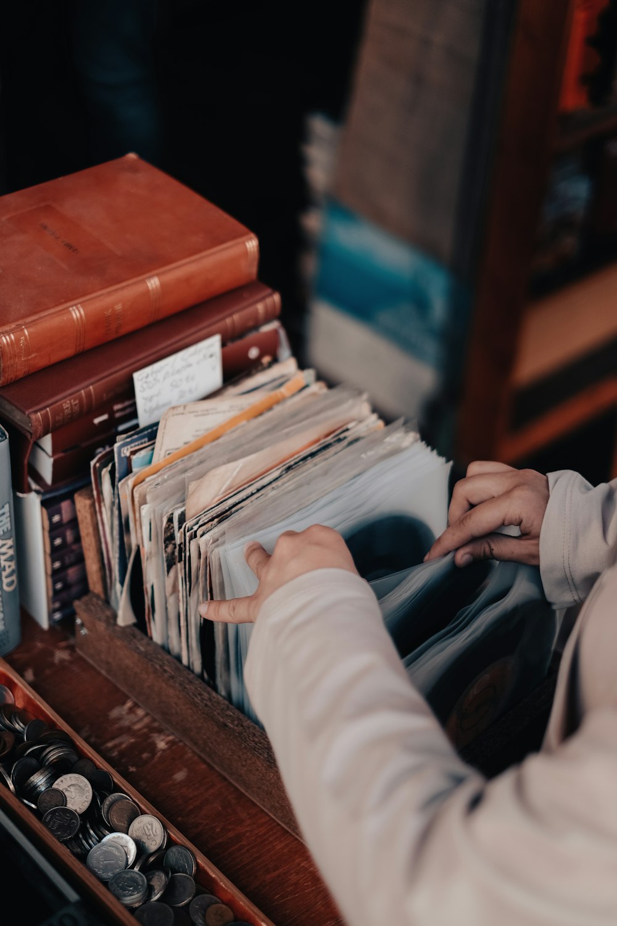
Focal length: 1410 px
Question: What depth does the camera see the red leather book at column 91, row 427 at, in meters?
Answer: 1.087 m.

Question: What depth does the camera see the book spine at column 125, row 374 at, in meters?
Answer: 1.083 m.

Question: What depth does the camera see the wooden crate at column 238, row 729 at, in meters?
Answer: 1.024 m.

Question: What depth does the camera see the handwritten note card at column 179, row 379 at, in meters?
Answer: 1.118 m.

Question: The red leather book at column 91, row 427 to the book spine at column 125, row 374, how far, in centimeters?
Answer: 4.9 cm.

